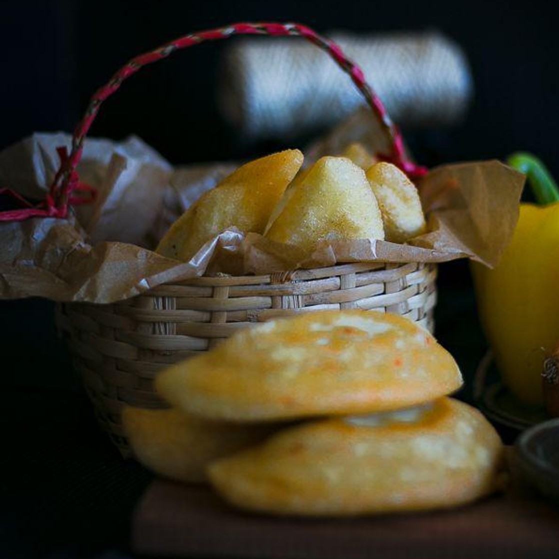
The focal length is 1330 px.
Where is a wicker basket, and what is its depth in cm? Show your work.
Pixel: (215, 301)
Edge pixels: (74, 361), (408, 160)
Size in the image = sqrt((408 - 74)^2 + (361 - 160)^2) = 390 px
Physical size ≈ 20.5 cm
Distance from the camera = focal length * physical size / size in the image = 1330 * 20.5 / 390 = 69.9 cm
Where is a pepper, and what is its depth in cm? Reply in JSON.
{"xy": [545, 273], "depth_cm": 80.3}
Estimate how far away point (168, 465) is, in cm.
59.9
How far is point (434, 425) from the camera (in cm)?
60.0
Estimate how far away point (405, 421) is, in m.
0.603
